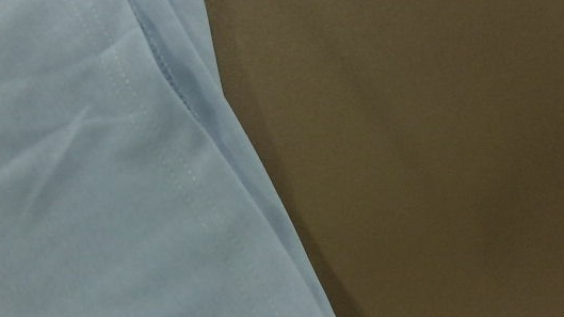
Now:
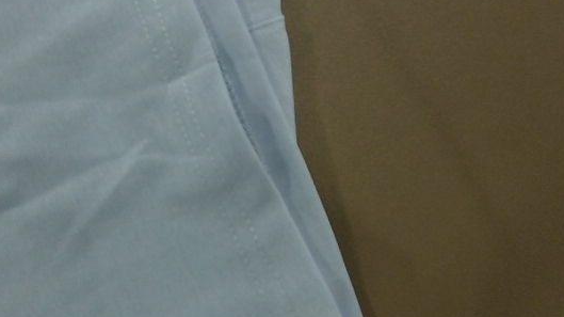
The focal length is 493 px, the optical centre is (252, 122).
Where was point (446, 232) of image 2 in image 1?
[364, 151]
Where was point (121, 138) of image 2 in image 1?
[64, 107]
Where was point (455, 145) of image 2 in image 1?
[365, 74]
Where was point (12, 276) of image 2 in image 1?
out of view
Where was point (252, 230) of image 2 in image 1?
[190, 172]
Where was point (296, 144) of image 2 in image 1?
[221, 91]
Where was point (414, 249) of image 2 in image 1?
[337, 170]
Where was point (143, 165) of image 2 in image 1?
[87, 129]
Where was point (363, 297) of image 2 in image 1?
[296, 218]
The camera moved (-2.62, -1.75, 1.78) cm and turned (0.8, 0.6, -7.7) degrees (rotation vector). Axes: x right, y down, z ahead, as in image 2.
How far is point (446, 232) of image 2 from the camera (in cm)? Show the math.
In image 1: (364, 151)
Lens distortion: small
With the camera's turn undone = (364, 151) rotated by (-0.8, -0.6, 7.7) degrees = (353, 172)
Parallax in x = 353 - 446 = -93 px
Pixels from centre = 353 - 252 = 101 px
Depth = (focal length * move right - pixels from centre * move ahead) / parallax = (493 * (-2.62) - 101 * 1.78) / (-93) = (-1291.66 - 179.78) / (-93) = -1471.44 / (-93) = 15.8 cm
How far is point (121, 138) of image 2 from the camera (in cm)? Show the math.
In image 1: (64, 107)
Lens distortion: small
With the camera's turn undone = (64, 107) rotated by (-0.8, -0.6, 7.7) degrees = (61, 88)
Parallax in x = 61 - 121 = -60 px
Pixels from centre = 61 - 252 = -191 px
Depth = (focal length * move right - pixels from centre * move ahead) / parallax = (493 * (-2.62) - (-191) * 1.78) / (-60) = (-1291.66 - (-339.98)) / (-60) = -951.68 / (-60) = 15.9 cm
